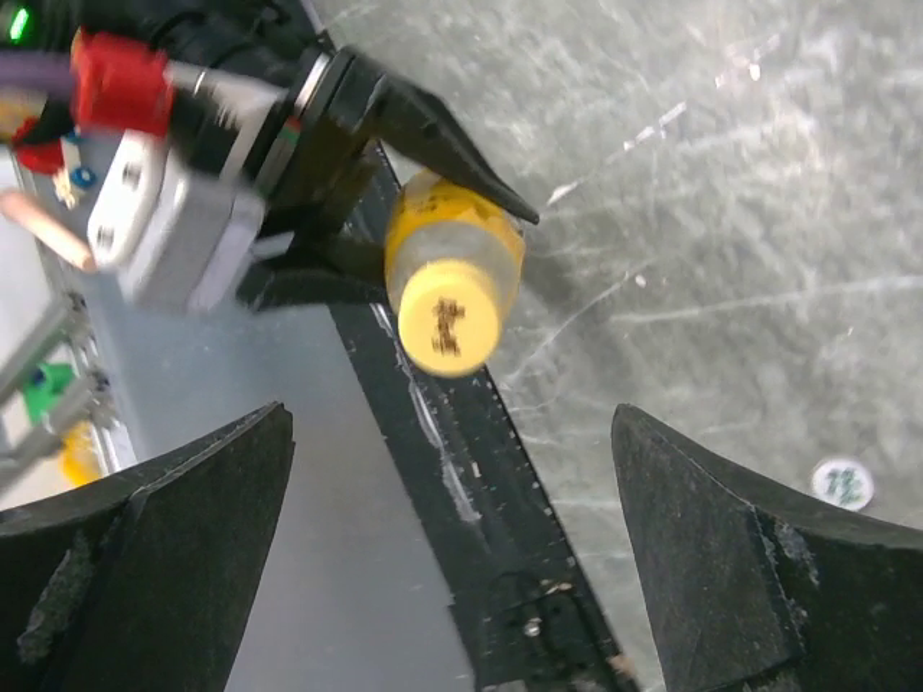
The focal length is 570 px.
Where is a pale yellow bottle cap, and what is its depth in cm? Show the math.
Pixel: (450, 317)
Endpoints: (449, 260), (449, 376)
Size in pixels = 376 - 260 = 116 px
True size ~ 3.3 cm
Depth = focal length * true size / size in pixels = 570 * 3.3 / 116 = 16.2 cm
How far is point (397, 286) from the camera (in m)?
0.192
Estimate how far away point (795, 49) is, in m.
0.332
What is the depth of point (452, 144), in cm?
22.8
